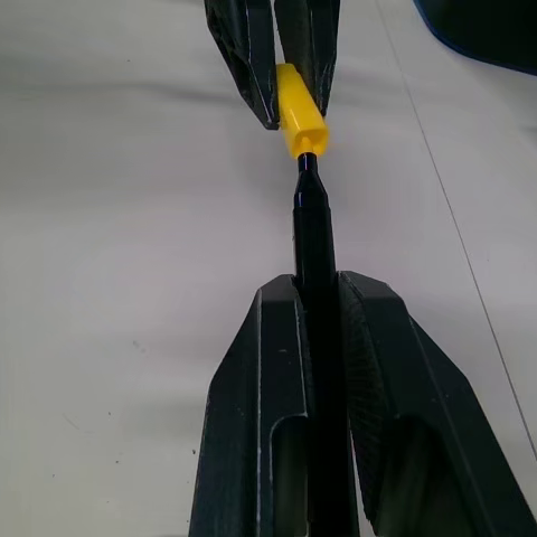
the thin black marker or the cap in front: The thin black marker.
the cap aperture needed: 0.010 metres.
